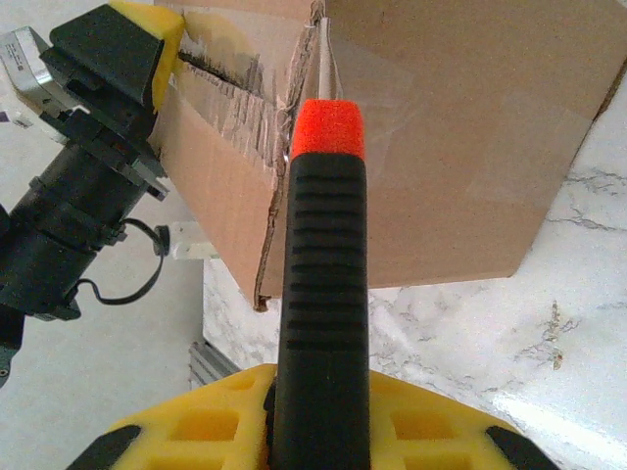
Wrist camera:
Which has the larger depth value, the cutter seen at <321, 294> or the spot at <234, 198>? The spot at <234, 198> is deeper.
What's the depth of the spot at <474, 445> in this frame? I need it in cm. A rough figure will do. About 6 cm.
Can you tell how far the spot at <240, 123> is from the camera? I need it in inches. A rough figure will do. 5 in or so.
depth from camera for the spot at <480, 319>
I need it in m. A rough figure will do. Estimated at 0.24 m.
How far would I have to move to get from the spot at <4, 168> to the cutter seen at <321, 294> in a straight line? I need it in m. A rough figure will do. Estimated: 0.70 m.
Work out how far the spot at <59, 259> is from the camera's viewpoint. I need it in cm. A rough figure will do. Somewhere near 24 cm.
